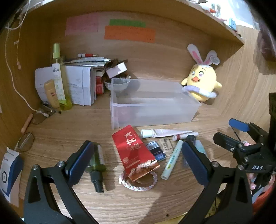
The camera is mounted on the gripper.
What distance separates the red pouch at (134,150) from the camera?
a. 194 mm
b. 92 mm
a
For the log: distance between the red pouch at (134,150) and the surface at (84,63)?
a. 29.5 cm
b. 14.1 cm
a
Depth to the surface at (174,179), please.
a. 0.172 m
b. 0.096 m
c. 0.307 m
a
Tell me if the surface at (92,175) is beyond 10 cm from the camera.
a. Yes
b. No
a
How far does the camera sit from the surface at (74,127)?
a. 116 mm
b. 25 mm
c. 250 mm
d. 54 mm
c
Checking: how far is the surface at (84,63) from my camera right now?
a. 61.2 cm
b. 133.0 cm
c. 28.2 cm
c
